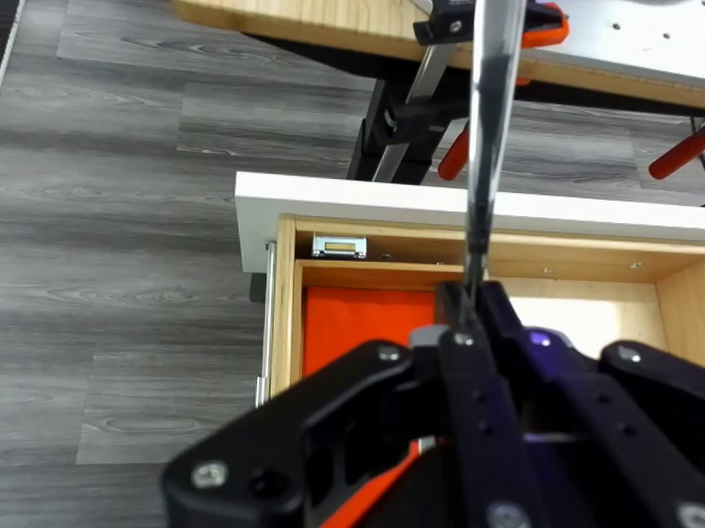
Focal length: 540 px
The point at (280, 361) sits 36.2 cm from the camera.
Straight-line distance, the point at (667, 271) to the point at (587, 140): 120.3 cm.
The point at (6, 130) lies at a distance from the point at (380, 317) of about 126.4 cm.
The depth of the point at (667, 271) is 48.6 cm.
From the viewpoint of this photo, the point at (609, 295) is 50.9 cm away.
